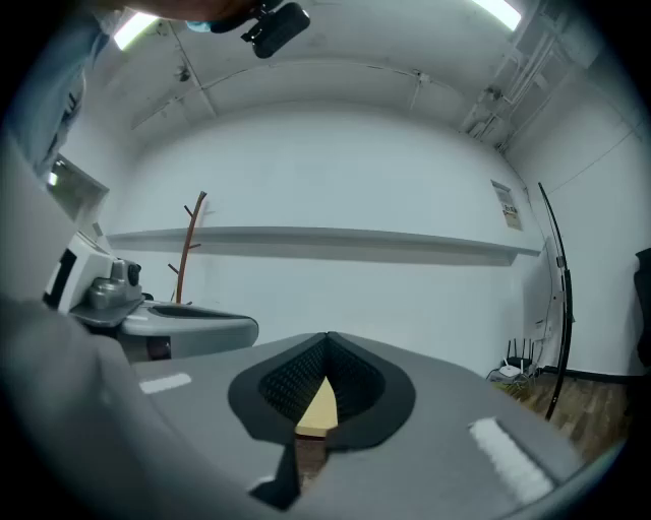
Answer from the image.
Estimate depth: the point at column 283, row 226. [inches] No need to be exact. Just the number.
34
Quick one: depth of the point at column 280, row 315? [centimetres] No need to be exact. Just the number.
87
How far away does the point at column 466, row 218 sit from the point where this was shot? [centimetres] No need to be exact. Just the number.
88
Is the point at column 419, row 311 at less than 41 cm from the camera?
no
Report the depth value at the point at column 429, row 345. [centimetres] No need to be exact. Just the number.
81
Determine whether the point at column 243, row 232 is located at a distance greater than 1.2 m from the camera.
no
